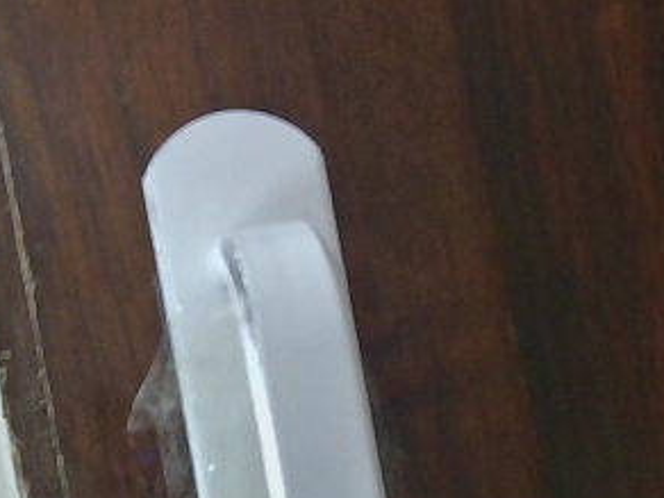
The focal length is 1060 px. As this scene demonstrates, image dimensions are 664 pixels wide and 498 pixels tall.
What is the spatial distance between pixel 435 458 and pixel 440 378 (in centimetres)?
1.4

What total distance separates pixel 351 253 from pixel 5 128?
2.57 inches

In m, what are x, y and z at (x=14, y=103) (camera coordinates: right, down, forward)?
(-0.056, -0.026, 0.189)

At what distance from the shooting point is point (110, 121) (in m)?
0.186

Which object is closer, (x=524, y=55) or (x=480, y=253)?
(x=480, y=253)

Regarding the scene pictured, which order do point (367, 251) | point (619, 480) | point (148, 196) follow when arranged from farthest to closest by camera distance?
point (619, 480) > point (367, 251) > point (148, 196)

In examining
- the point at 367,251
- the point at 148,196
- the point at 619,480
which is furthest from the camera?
the point at 619,480

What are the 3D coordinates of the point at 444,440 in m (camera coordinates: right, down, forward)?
(0.019, 0.033, 0.181)

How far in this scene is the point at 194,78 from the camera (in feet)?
0.601

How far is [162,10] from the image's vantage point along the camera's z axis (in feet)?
0.611

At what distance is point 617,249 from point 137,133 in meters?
0.108

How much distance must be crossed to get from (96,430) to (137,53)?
2.56 inches

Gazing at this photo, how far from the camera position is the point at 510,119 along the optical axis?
23.2 centimetres

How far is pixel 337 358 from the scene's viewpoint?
13.7cm

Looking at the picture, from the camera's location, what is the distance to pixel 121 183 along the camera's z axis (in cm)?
18.7

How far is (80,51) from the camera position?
0.614 ft

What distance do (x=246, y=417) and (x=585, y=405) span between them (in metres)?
0.098

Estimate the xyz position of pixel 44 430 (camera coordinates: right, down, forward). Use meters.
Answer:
(-0.058, 0.036, 0.208)

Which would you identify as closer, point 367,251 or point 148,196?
point 148,196

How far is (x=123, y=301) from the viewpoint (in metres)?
0.184

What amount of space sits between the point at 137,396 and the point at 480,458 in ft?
0.196

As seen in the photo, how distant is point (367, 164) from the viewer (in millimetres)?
187
